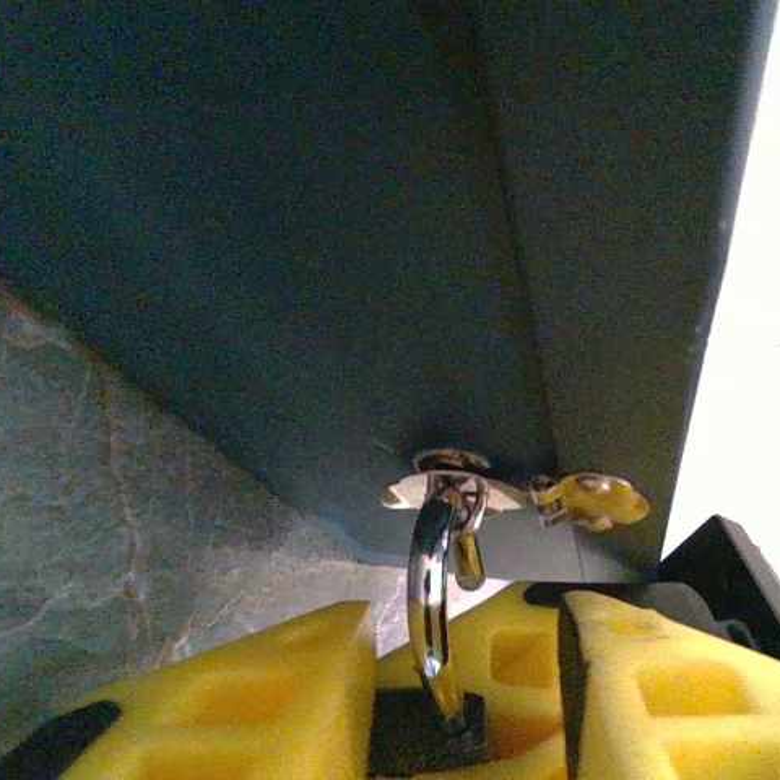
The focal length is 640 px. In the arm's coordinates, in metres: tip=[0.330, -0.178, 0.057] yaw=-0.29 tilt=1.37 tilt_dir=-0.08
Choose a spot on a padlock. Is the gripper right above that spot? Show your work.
Padlock: pixel (429, 569)
Where the gripper would land: (193, 594)
Error right in the picture ≈ -0.008 m, ignoring height (the point only appears right of the landing spot because of the viewpoint)
Error up in the picture ≈ 0.014 m
Picture right, in the arm's axes = (cos(yaw), sin(yaw)) = (cos(-0.29), sin(-0.29)) = (0.958, -0.286)
Picture up, in the arm's axes = (-sin(yaw), cos(yaw)) = (0.286, 0.958)
Move = error right · picture right + error up · picture up = -0.008 · (0.958, -0.286) + 0.014 · (0.286, 0.958) = (-0.004, 0.016) m
New position = tip + move = (0.330, -0.178) + (-0.004, 0.016) = (0.326, -0.162) m
Length of the move = √((-0.004)² + 0.016²) = 0.016 m
Lined up (within 0.02 m)? 0.016 < 0.02, so yes
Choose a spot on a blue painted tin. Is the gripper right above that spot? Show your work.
Blue painted tin: pixel (280, 244)
Where the gripper would land: (193, 594)
Error right in the picture ≈ -0.025 m, ignoring height (the point only appears right of the landing spot because of the viewpoint)
Error up in the picture ≈ 0.056 m
Picture right, in the arm's axes = (cos(yaw), sin(yaw)) = (cos(-0.29), sin(-0.29)) = (0.958, -0.286)
Picture up, in the arm's axes = (-sin(yaw), cos(yaw)) = (0.286, 0.958)
Move = error right · picture right + error up · picture up = -0.025 · (0.958, -0.286) + 0.056 · (0.286, 0.958) = (-0.008, 0.061) m
New position = tip + move = (0.330, -0.178) + (-0.008, 0.061) = (0.322, -0.117) m
Length of the move = √((-0.008)² + 0.061²) = 0.062 m
Lined up (within 0.02 m)? 0.062 ≥ 0.02, so no
